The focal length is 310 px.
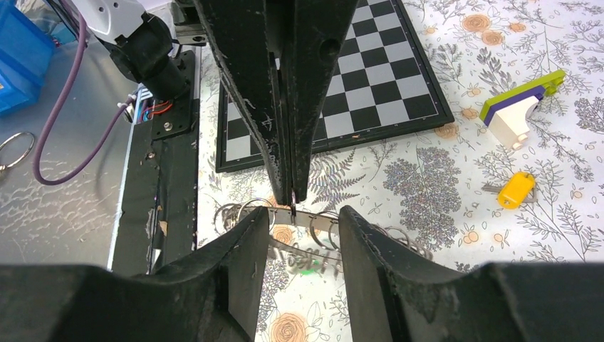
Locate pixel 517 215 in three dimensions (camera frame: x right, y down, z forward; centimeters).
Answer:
(22.9, 4.4, 32.8)

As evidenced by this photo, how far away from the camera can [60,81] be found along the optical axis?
26.17 inches

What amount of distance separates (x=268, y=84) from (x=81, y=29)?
43.2cm

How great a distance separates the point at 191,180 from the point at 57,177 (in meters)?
0.268

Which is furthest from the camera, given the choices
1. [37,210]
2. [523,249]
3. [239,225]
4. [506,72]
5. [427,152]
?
[37,210]

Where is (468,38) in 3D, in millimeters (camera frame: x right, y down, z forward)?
(245, -203, 457)

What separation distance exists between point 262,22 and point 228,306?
8.0cm

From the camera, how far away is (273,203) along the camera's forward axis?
404 mm

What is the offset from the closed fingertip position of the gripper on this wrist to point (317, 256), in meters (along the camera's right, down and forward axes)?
(0.015, 0.077, 0.208)

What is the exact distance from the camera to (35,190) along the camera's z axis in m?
0.519

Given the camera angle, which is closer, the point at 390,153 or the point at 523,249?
the point at 523,249

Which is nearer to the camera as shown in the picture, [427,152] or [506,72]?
[427,152]

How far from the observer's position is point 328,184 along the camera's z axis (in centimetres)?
39.9

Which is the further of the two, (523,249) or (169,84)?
(169,84)

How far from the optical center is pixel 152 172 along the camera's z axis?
0.472 meters

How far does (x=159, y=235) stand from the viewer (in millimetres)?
419

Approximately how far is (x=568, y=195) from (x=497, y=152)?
81mm

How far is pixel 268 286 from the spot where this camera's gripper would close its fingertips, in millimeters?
237

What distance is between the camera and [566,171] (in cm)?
33.8

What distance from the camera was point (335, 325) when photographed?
0.320 meters

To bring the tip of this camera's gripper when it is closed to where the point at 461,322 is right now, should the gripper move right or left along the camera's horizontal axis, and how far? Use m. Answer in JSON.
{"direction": "right", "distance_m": 0.021}

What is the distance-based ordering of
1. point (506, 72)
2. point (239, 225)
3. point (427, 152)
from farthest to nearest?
1. point (506, 72)
2. point (427, 152)
3. point (239, 225)

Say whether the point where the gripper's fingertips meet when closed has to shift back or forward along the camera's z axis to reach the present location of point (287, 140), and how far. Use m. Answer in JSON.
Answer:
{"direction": "back", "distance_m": 0.019}

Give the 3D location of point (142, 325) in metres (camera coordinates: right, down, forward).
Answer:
(-0.023, 0.021, 0.043)

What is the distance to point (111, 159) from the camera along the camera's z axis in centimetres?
51.0

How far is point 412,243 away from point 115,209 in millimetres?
421

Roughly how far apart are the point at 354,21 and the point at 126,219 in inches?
18.42
